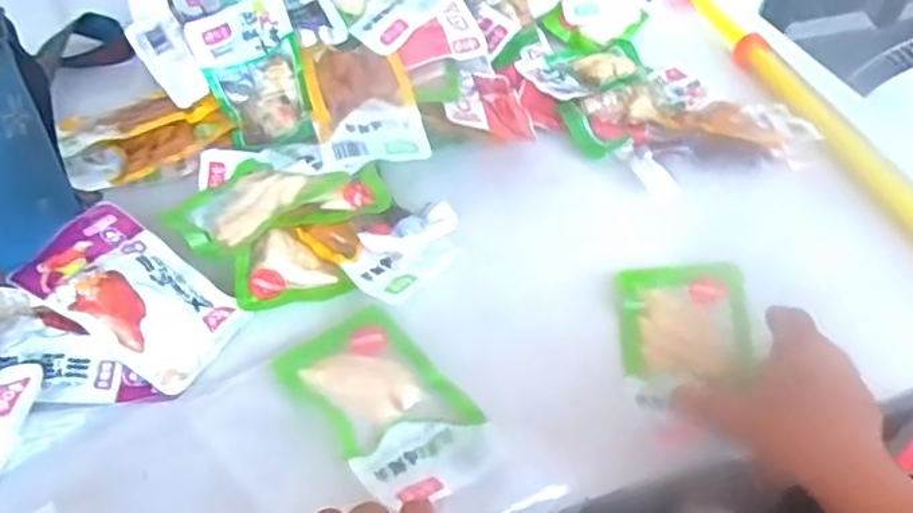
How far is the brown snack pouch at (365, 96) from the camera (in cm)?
59.7
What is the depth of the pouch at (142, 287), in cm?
48.8
